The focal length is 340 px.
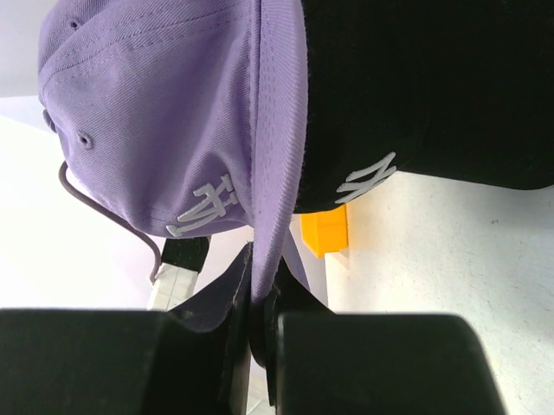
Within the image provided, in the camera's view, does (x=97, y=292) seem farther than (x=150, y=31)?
Yes

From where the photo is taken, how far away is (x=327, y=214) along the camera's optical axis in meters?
0.64

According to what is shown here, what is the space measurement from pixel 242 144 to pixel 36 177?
104.6cm

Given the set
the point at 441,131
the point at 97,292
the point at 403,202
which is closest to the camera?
the point at 441,131

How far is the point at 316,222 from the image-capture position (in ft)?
2.10

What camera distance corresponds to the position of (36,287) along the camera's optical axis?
0.96 m

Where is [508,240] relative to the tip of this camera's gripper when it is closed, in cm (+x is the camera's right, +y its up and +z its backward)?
(16.2, -0.2, -7.7)

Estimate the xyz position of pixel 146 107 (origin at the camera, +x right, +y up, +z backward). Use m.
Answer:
(-0.051, 0.041, -0.131)

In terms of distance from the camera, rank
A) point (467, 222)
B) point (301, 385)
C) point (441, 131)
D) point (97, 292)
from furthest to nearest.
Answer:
1. point (97, 292)
2. point (467, 222)
3. point (441, 131)
4. point (301, 385)

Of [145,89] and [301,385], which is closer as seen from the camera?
[301,385]

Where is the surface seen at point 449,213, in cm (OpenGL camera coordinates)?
(15.1, -0.1, -29.5)

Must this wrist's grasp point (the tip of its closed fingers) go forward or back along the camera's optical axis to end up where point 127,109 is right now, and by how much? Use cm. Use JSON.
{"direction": "back", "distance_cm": 2.0}

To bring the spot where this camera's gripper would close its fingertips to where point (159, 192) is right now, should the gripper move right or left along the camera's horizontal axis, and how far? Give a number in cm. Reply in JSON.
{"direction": "left", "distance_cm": 4.8}

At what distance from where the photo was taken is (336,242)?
2.133ft

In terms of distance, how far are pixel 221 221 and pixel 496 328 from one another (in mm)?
218

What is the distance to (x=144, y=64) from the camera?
0.12 m

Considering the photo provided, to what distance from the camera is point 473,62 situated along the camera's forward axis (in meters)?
0.14

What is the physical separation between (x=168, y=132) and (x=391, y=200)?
341mm

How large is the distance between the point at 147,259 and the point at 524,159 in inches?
37.49

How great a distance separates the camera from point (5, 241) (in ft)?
3.12

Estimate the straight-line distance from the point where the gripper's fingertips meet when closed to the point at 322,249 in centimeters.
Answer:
50.6

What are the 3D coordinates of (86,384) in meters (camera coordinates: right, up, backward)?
(-0.017, -0.015, -0.029)

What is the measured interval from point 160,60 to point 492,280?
257 millimetres

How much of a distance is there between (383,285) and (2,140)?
3.502 feet

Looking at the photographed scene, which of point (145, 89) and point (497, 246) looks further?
point (497, 246)

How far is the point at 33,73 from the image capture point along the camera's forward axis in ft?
2.65

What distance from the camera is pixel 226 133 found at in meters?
0.13
